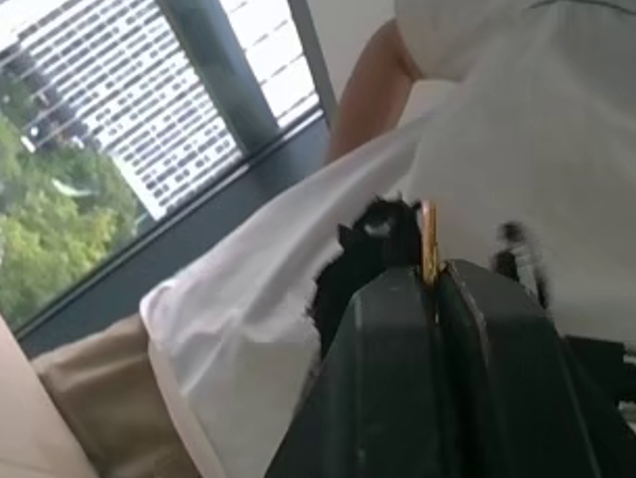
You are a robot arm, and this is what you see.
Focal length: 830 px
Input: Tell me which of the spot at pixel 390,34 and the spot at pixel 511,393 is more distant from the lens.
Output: The spot at pixel 390,34 is deeper.
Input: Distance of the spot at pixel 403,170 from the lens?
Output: Somewhere near 76.2 centimeters.
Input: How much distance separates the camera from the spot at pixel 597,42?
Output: Its depth is about 73.3 centimeters.
